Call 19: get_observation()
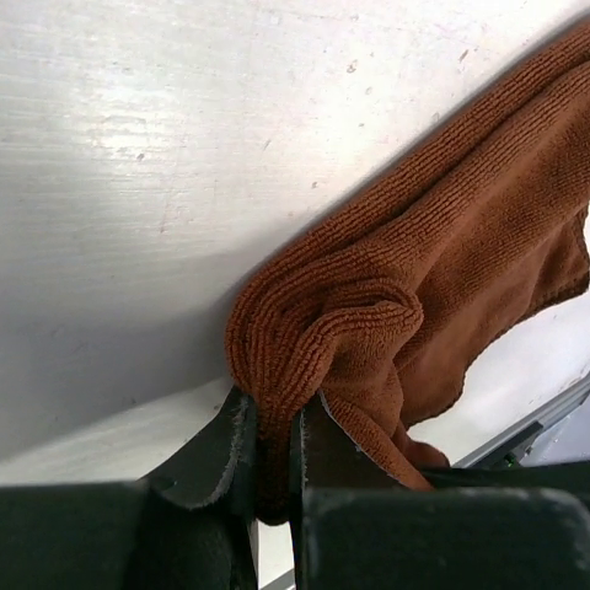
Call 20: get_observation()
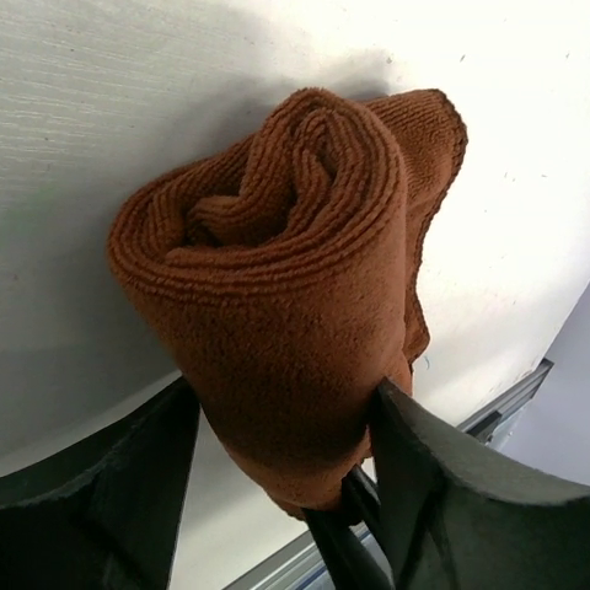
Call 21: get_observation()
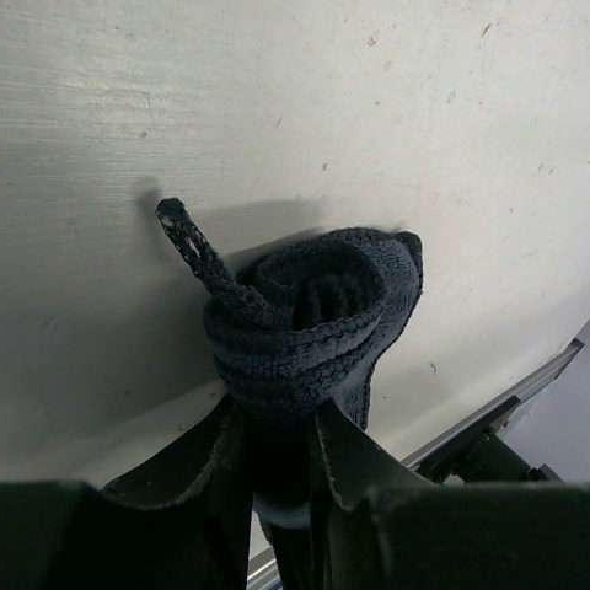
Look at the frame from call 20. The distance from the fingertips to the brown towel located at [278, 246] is 6.6 cm.
